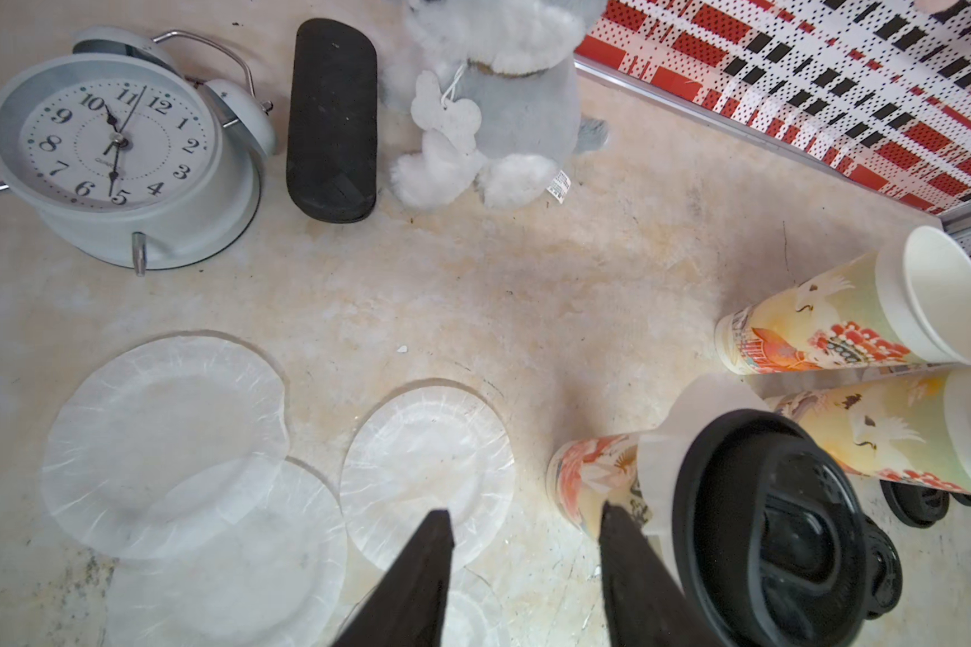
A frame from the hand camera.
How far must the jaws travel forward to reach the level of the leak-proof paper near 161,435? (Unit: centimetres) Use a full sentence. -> Looking down the gripper's axis, the fingertips are behind the leak-proof paper near 161,435 by 11.1 centimetres.
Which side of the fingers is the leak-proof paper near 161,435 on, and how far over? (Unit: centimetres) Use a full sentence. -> The TCP must translate sideways to align with the leak-proof paper near 161,435, by 22.1 centimetres to the left.
